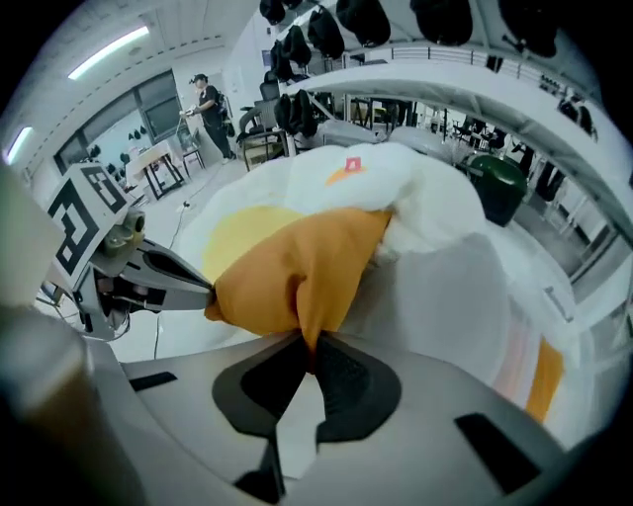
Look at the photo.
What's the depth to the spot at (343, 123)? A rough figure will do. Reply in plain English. Roughly 810 mm from the viewpoint.
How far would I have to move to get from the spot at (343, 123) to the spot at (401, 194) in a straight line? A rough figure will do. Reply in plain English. 951 mm
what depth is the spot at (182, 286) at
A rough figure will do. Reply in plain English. The spot at (182, 286) sits about 115 mm away.
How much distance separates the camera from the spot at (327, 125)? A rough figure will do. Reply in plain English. About 810 mm from the camera.
